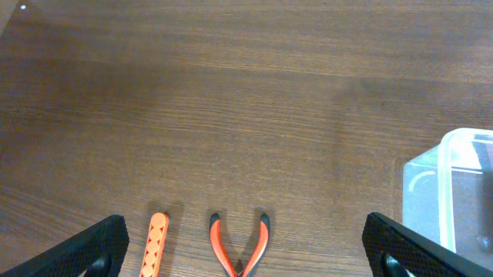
[INFO] the orange stick left-right relation to gripper: Left.
[INFO] approach-axis distance from the gripper tips to the orange stick: 158 mm.
